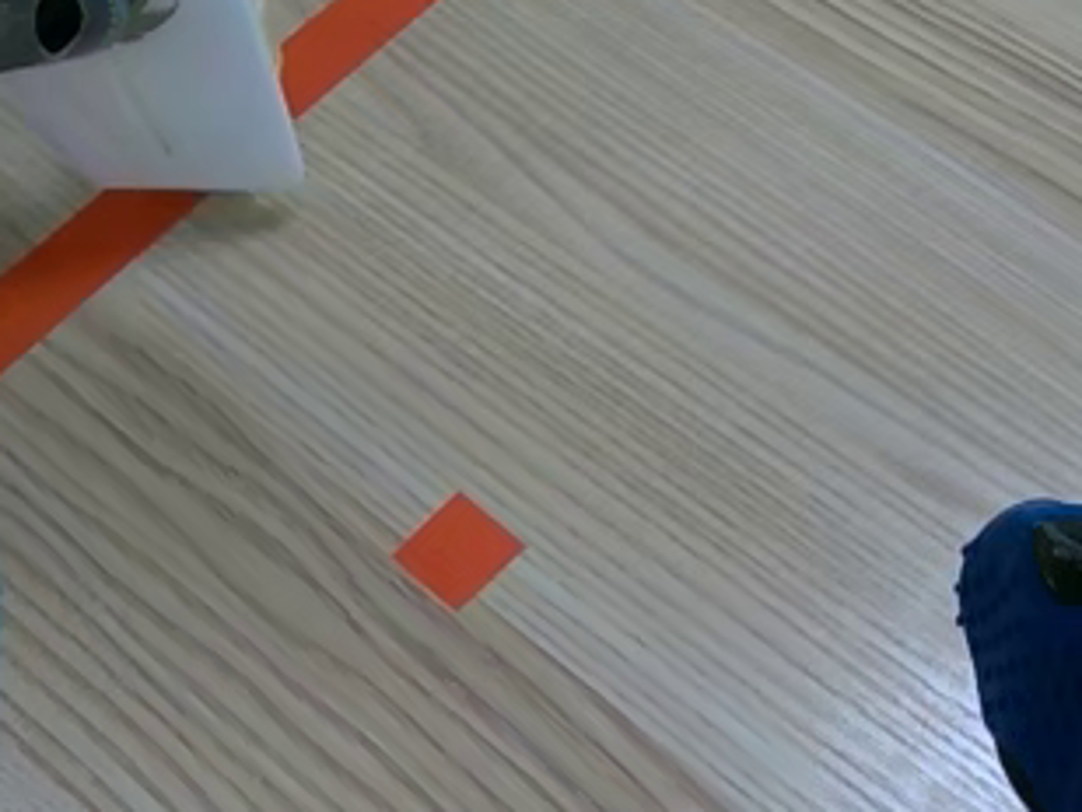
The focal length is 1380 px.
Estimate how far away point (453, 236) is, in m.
0.320
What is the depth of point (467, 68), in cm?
34.2
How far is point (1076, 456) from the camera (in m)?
0.297
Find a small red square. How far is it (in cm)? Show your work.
Position in the image: (460, 551)
Edges: (420, 587), (492, 515)
Apparent size = √((492 - 420)² + (587 - 515)²) = 102 px
Actual size ≈ 2.1 cm
Distance = focal length · actual size / apparent size = 1380 · 2.1 / 102 = 28.4 cm
